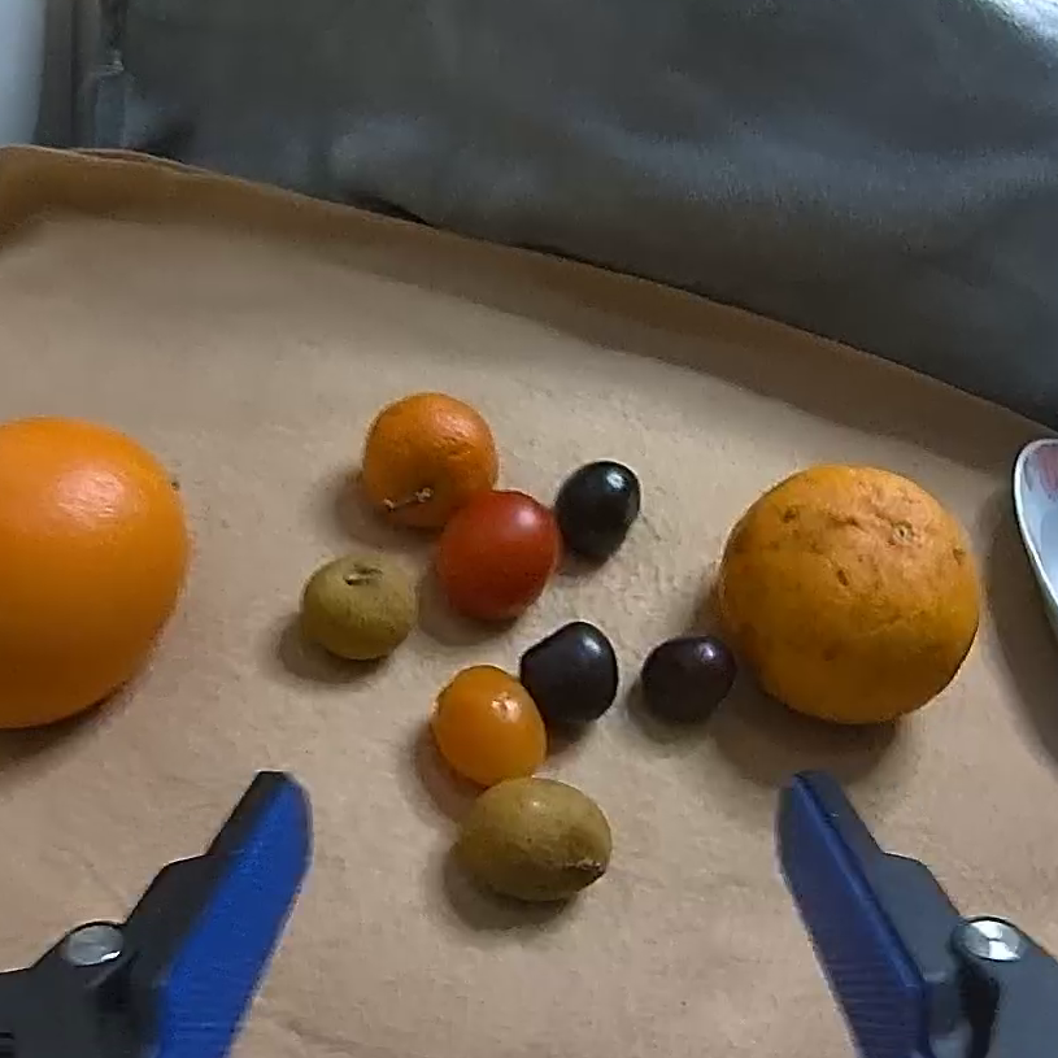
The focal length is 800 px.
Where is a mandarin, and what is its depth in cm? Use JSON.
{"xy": [429, 458], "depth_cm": 20.3}
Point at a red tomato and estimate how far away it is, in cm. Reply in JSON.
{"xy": [497, 552], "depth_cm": 19.6}
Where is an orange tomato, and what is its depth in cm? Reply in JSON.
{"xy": [487, 727], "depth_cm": 17.0}
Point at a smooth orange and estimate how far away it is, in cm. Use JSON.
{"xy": [30, 571], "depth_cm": 13.0}
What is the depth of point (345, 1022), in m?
0.133
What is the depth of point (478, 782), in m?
0.176
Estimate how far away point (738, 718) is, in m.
0.205
